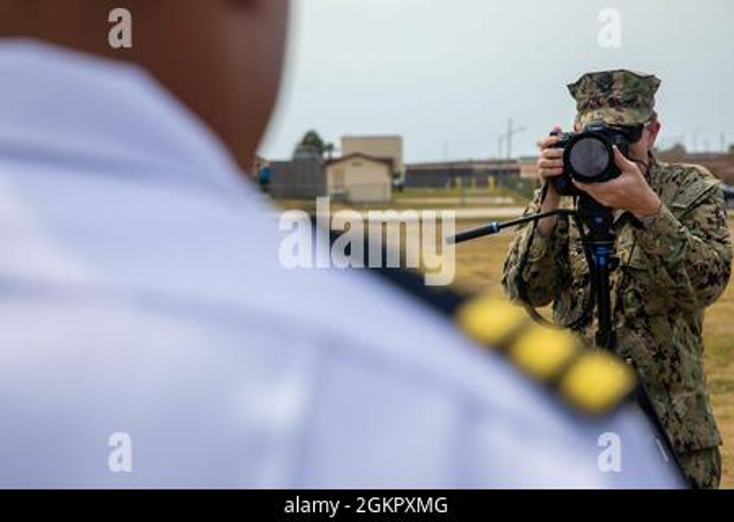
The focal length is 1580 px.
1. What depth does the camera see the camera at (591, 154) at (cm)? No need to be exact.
376 cm
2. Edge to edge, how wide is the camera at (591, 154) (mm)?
139 mm
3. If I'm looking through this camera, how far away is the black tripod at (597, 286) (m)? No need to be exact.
3.83 m
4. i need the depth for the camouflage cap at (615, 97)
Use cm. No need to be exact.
391 cm
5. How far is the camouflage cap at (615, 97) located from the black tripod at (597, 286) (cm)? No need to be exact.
48 cm
